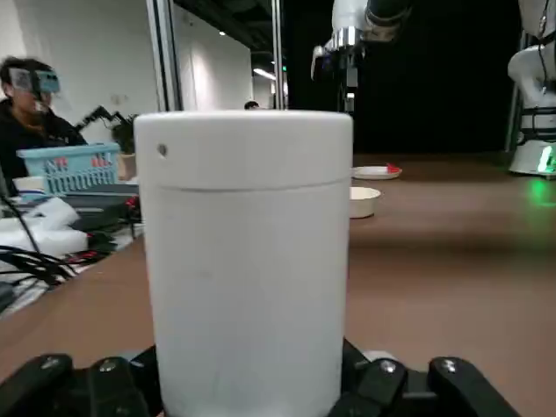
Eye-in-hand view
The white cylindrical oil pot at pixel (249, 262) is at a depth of 2.9 in.
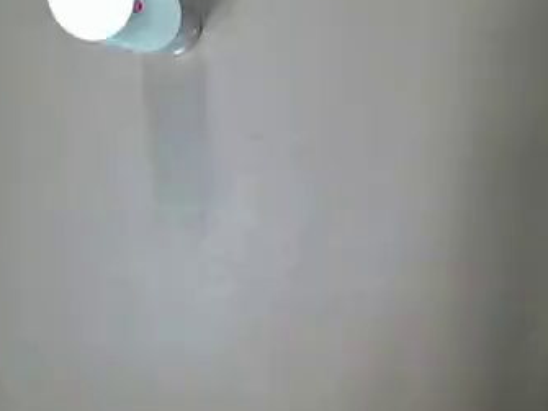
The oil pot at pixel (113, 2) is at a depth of 17.1 in.
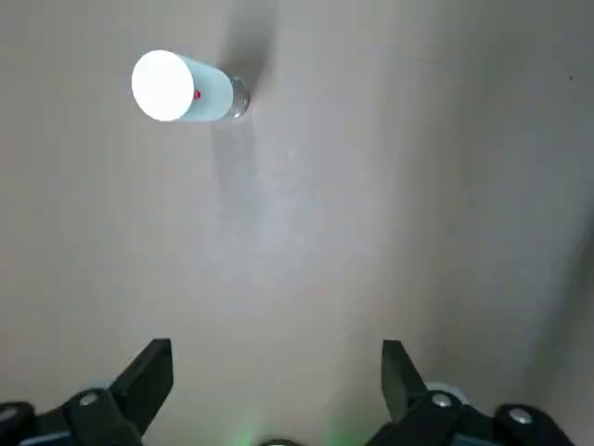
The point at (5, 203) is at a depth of 22.9 in.
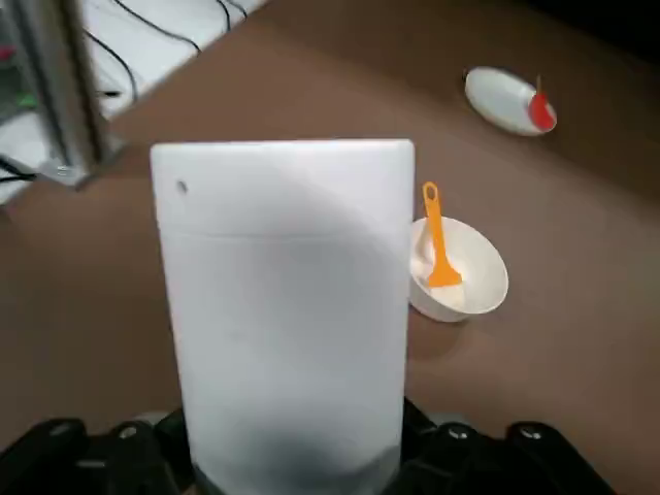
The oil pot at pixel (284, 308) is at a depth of 2.9 in.
